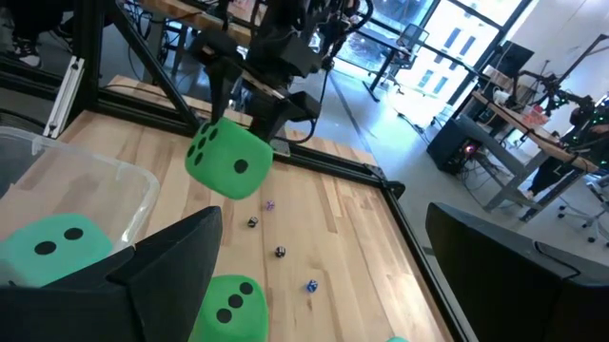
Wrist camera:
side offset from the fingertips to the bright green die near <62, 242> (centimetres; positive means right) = -26
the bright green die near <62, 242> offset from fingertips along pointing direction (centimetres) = 17
